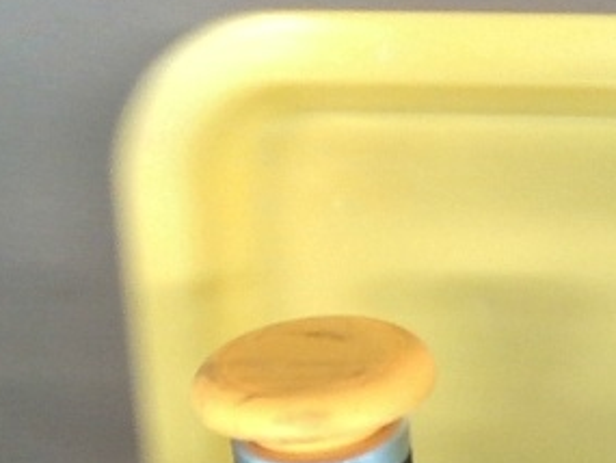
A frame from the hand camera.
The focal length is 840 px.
Looking at this photo, what's the depth of the yellow-capped button at 305,388, in cm? Roughly is fine. Just the number.
13
2 cm of clearance, enough for the yellow-capped button at 305,388? True or false?
False
